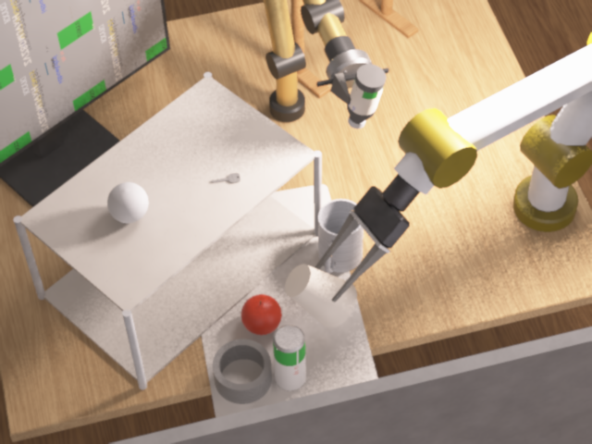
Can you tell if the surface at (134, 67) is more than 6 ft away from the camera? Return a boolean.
True
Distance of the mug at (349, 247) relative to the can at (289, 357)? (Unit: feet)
1 ft.
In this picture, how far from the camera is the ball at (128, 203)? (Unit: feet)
7 ft.
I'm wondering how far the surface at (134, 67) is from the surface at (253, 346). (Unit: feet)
2 ft.
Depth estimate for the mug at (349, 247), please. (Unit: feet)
8 ft.
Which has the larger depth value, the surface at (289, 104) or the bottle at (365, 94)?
The surface at (289, 104).
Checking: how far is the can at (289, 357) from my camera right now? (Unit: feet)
7 ft.
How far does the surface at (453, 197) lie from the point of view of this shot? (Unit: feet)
8 ft.
